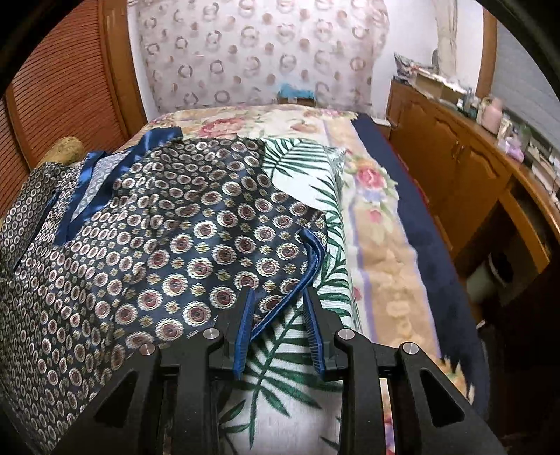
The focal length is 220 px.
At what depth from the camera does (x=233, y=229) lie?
0.17m

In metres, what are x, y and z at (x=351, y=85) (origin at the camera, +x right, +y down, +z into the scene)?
(0.626, -1.368, 1.545)

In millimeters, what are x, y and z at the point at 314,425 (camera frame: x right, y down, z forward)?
(17, 94, 84)

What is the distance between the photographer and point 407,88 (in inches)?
49.21

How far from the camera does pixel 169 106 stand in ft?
5.85

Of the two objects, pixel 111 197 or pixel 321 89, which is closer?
pixel 111 197

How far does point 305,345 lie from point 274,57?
2.11m

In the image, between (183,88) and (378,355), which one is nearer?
(378,355)

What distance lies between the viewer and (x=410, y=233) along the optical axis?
1.839 ft

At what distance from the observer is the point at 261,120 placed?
105.2cm

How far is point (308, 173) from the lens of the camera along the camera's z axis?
220 millimetres

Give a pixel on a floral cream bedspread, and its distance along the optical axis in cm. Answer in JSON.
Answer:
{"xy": [382, 224], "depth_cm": 58.1}

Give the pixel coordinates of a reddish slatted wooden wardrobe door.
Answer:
[67, 88]

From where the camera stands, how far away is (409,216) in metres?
0.61

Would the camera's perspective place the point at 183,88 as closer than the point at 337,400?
No

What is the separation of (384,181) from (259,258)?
702 millimetres

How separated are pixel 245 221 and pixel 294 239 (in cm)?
4.0

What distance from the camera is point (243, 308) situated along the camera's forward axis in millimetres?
100

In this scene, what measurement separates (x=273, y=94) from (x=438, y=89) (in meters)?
1.40
